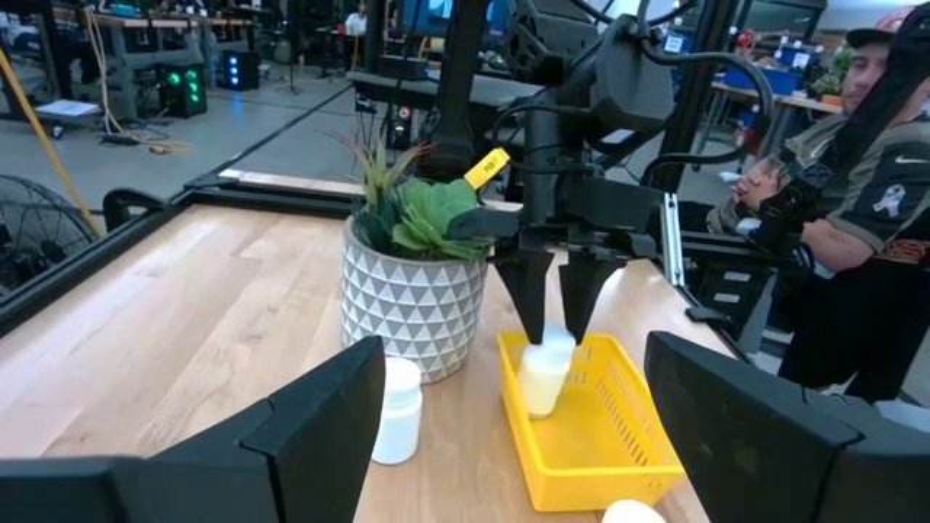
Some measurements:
Operator: Determine if the end effector, advanced 20 in along its pointing direction, would still be short of the white pill bottle.
Robot: Nope
Operator: how much left or right till im lined up with the white pill bottle
Use inches.
Robot: 2.0 in right
Operator: On the wrist camera, does the arm need to shift up or down to be pointed dead at the white pill bottle?
Robot: Down
